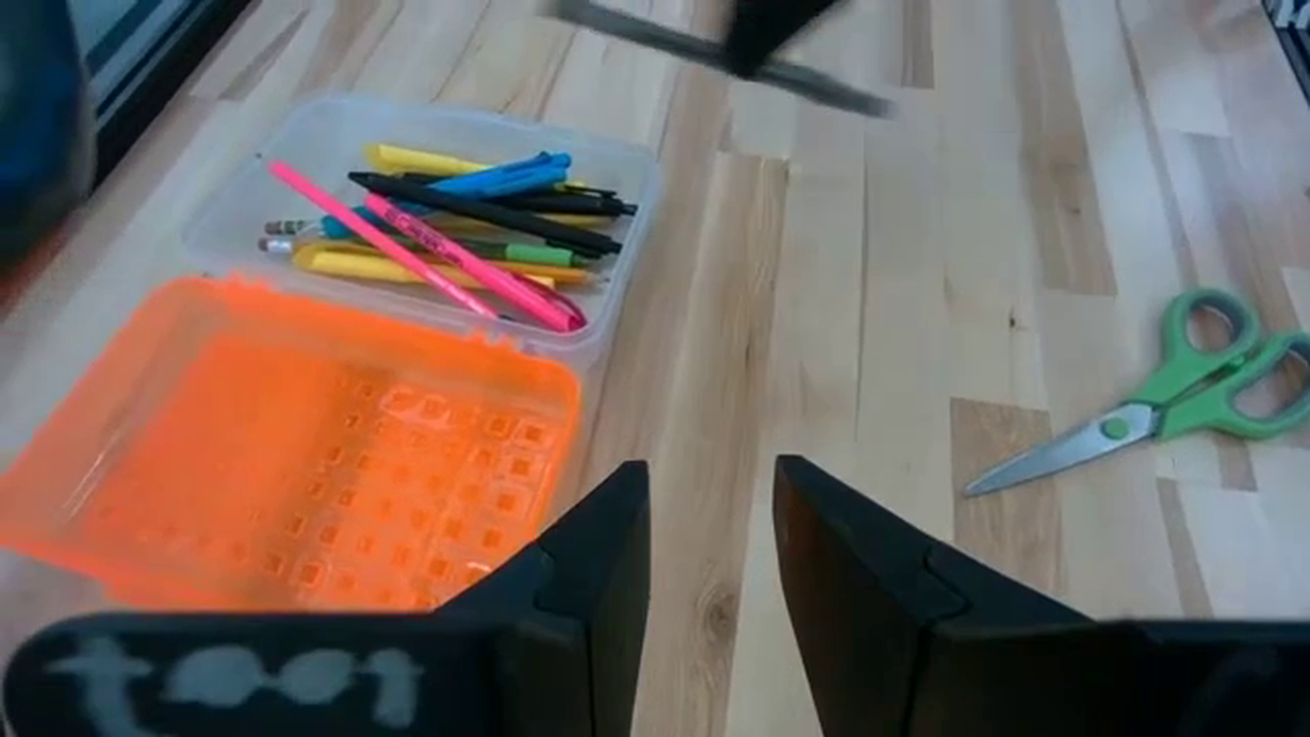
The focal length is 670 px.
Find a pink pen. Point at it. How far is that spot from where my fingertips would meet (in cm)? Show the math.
Where the fingertips would meet: pixel (721, 491), depth ≈ 11.0 cm
Pink pen: pixel (502, 283), depth ≈ 32.0 cm
Ahead = object depth - fingertip depth = 32.0 - 11.0 = 21.0 cm
Right of the fingertips ≈ -8.6 cm
Down from the fingertips ≈ -6.3 cm
Straight-line distance = sqrt(ahead^2 + right^2 + down^2) = sqrt(21.0^2 + (-8.6)^2 + (-6.3)^2) = 23.6 cm
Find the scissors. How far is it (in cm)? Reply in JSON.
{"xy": [1180, 402], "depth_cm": 30.4}
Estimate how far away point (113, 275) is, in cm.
35.4
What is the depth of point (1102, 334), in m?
0.33
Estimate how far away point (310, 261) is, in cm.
34.2
